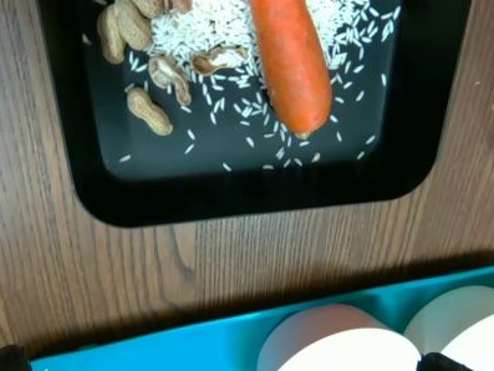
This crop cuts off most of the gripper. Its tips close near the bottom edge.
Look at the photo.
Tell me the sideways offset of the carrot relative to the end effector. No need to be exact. right by 0.03 m
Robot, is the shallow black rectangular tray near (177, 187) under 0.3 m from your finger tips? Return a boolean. true
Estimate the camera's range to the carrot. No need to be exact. 0.19 m
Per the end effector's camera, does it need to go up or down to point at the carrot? up
